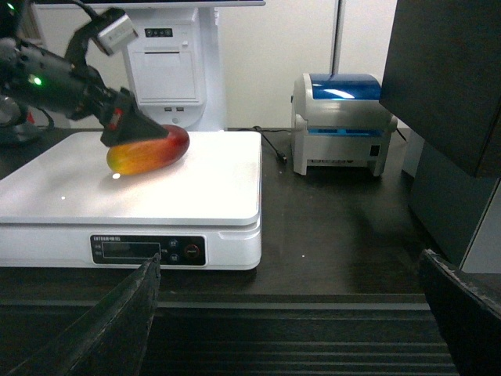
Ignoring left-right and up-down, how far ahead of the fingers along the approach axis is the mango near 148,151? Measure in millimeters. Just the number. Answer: 297
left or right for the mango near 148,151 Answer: left
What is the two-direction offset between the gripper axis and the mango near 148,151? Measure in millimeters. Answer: 152 left, 84 down
